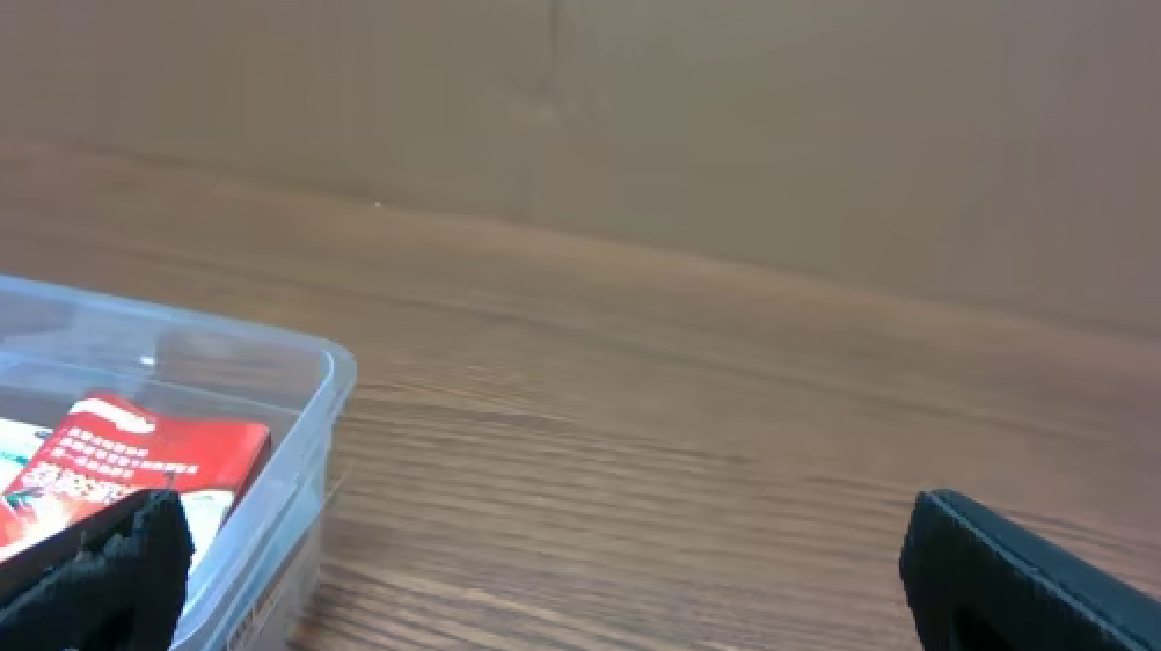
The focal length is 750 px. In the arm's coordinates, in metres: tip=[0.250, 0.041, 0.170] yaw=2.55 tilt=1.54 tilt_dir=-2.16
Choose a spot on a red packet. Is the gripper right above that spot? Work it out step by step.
Red packet: pixel (126, 455)
Spot straight below the gripper: below the image
Error right in the image ≈ -0.128 m
Error up in the image ≈ 0.127 m
Image right, in the arm's axes = (cos(yaw), sin(yaw)) = (cos(2.55), sin(2.55)) = (-0.830, 0.558)
Image up, in the arm's axes = (-sin(yaw), cos(yaw)) = (-0.558, -0.830)
Move = error right × image right + error up × image up = -0.128 × (-0.830, 0.558) + 0.127 × (-0.558, -0.830) = (0.035, -0.177) m
Target = tip + move = (0.250, 0.041) + (0.035, -0.177) = (0.285, -0.136) m
Distance to move = √(0.035² + (-0.177)²) = 0.180 m
Lined up (within 0.02 m)? 0.180 ≥ 0.02, so no
